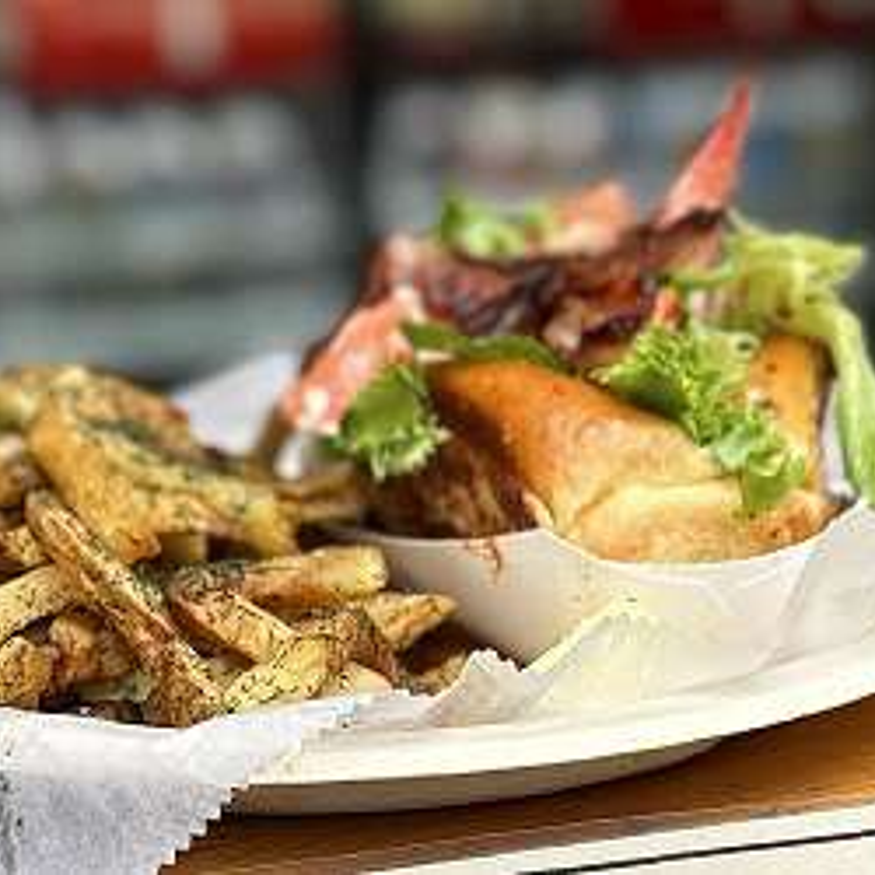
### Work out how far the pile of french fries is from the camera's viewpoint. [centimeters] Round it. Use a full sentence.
Looking through the camera, the pile of french fries is about 64 centimeters away.

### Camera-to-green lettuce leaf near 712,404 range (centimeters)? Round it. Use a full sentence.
The green lettuce leaf near 712,404 lies at roughly 68 centimeters from the camera.

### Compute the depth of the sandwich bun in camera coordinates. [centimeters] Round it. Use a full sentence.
Relative to the camera, the sandwich bun sits at a depth of 69 centimeters.

